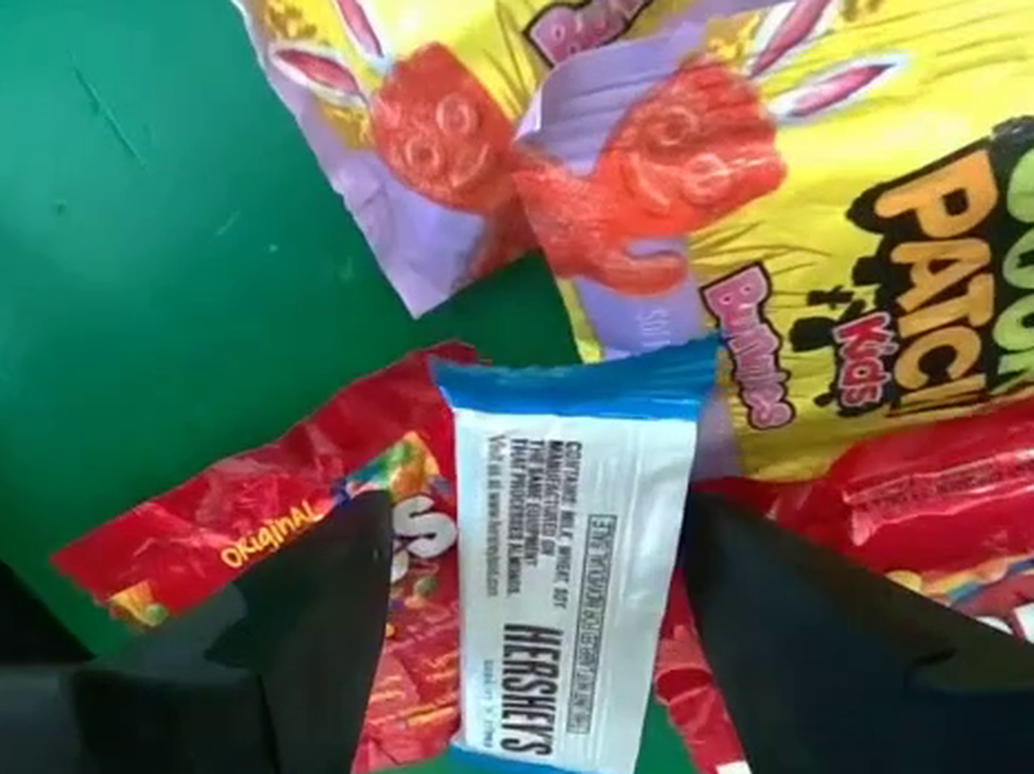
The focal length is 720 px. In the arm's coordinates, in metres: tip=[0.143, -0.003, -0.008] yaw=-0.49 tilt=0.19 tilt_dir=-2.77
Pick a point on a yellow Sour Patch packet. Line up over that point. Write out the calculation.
Yellow Sour Patch packet: pixel (966, 240)
Going straight down, the gripper lands at: (546, 526)
Gap right in the image ≈ 0.041 m
Gap up in the image ≈ 0.049 m
Image right, in the arm's axes = (cos(yaw), sin(yaw)) = (cos(-0.49), sin(-0.49)) = (0.882, -0.471)
Image up, in the arm's axes = (-sin(yaw), cos(yaw)) = (0.471, 0.882)
Move = gap right × image right + gap up × image up = 0.041 × (0.882, -0.471) + 0.049 × (0.471, 0.882) = (0.059, 0.024) m
New position = tip + move = (0.143, -0.003) + (0.059, 0.024) = (0.202, 0.021) m
Distance to move = √(0.059² + 0.024²) = 0.064 m
Already lined up (within 0.02 m)? 0.064 ≥ 0.02, so no
